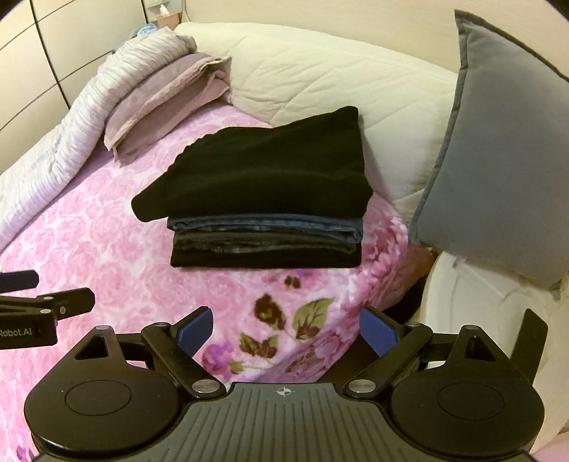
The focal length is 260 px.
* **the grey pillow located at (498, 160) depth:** 27.8 cm
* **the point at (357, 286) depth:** 43.8 cm
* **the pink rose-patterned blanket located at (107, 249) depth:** 56.0 cm
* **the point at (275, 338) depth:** 40.8 cm
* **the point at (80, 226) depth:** 62.0 cm
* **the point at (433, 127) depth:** 37.0 cm
